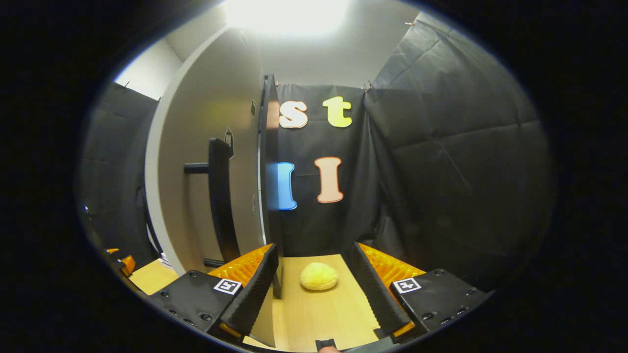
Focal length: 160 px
1. Figure out whether pixel [439, 192] or pixel [391, 268] is nearer the camera.
pixel [391, 268]
2. From this vantage point, how far off is pixel [372, 282]?
3.1 inches
3. Is pixel [436, 163] further away from the camera than pixel [425, 240]? (yes/no)
no
4. Of pixel [438, 156] and pixel [360, 125], which sits deeper in the scene?
pixel [360, 125]
